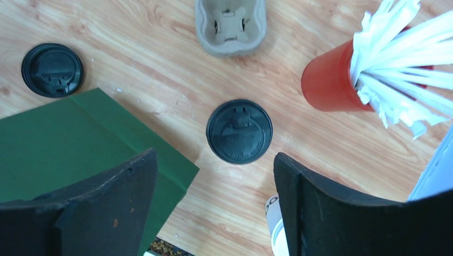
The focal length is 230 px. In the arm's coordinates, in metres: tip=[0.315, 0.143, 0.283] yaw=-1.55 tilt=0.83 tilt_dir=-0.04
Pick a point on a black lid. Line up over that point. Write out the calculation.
Black lid: pixel (240, 125)
Going straight down, the gripper lands at: (213, 134)
Gap right in the picture ≈ 0.035 m
Gap up in the picture ≈ 0.012 m
Picture right, in the arm's axes = (cos(yaw), sin(yaw)) = (cos(-1.55), sin(-1.55)) = (0.021, -1.000)
Picture up, in the arm's axes = (-sin(yaw), cos(yaw)) = (1.000, 0.021)
Move = gap right * picture right + gap up * picture up = 0.035 * (0.021, -1.000) + 0.012 * (1.000, 0.021) = (0.013, -0.035) m
Goal = tip + move = (0.315, 0.143) + (0.013, -0.035) = (0.328, 0.108) m
Length of the move = sqrt(0.013^2 + (-0.035)^2) = 0.037 m
Already lined up (within 0.02 m)? 0.037 >= 0.02, so no
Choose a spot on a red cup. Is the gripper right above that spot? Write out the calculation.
Red cup: pixel (329, 93)
Going straight down, the gripper lands at: (213, 134)
Gap right in the picture ≈ 0.167 m
Gap up in the picture ≈ 0.056 m
Picture right, in the arm's axes = (cos(yaw), sin(yaw)) = (cos(-1.55), sin(-1.55)) = (0.021, -1.000)
Picture up, in the arm's axes = (-sin(yaw), cos(yaw)) = (1.000, 0.021)
Move = gap right * picture right + gap up * picture up = 0.167 * (0.021, -1.000) + 0.056 * (1.000, 0.021) = (0.060, -0.166) m
Goal = tip + move = (0.315, 0.143) + (0.060, -0.166) = (0.375, -0.023) m
Length of the move = sqrt(0.060^2 + (-0.166)^2) = 0.177 m
Lined up (within 0.02 m)? 0.177 >= 0.02, so no
